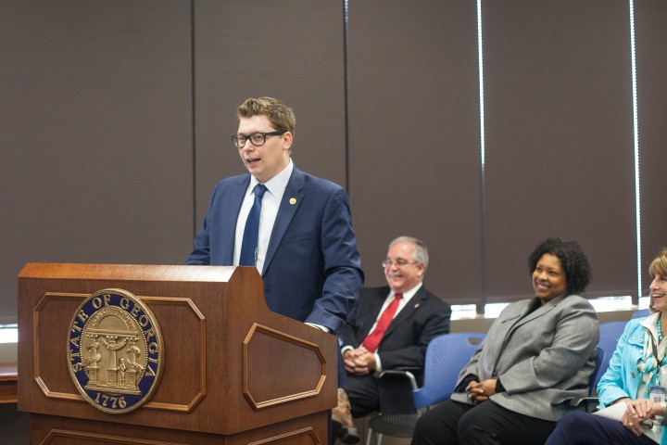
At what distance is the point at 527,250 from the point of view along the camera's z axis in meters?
5.44

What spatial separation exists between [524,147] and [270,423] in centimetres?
397

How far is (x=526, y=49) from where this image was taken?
5.52 metres

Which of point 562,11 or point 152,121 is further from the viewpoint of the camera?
point 562,11

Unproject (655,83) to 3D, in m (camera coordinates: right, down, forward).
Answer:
(2.47, -1.06, 5.88)

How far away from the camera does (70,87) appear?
14.1ft

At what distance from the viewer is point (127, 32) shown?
174 inches

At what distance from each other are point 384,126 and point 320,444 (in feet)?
10.4

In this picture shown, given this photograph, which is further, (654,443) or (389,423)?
(389,423)

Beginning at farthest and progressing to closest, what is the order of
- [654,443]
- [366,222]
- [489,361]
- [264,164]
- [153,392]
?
[366,222], [489,361], [654,443], [264,164], [153,392]

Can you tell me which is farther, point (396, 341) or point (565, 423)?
point (396, 341)

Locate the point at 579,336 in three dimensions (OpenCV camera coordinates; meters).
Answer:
(1.16, 0.54, 3.62)

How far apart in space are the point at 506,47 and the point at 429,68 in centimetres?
66

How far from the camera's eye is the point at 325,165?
16.1 ft

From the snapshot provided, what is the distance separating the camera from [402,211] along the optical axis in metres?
5.09

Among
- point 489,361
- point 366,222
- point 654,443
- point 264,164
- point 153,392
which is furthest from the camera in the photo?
point 366,222

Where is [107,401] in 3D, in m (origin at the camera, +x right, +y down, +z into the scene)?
(-0.57, 0.45, 1.93)

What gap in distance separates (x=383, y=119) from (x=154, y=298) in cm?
338

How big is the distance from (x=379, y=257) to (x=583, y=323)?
163 centimetres

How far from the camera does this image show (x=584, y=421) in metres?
3.21

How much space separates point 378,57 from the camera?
5.08m

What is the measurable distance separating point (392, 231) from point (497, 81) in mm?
1364

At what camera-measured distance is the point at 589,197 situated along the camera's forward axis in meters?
5.64
